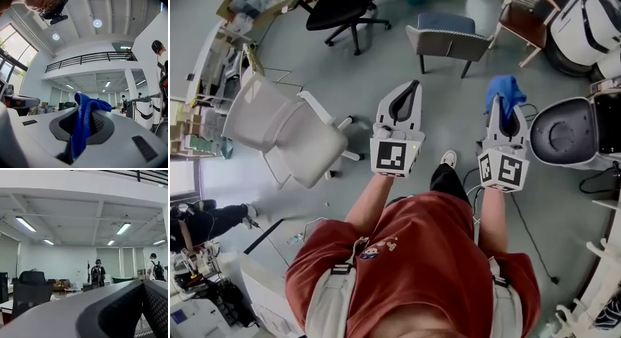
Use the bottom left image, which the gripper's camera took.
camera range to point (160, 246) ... 5.7 m.
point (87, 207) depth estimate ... 3.0 m.
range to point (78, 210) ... 3.2 m.
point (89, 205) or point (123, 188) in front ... Point (123, 188).
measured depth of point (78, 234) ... 5.5 m.
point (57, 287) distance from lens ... 6.4 m.
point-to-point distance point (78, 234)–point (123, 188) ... 3.7 m.
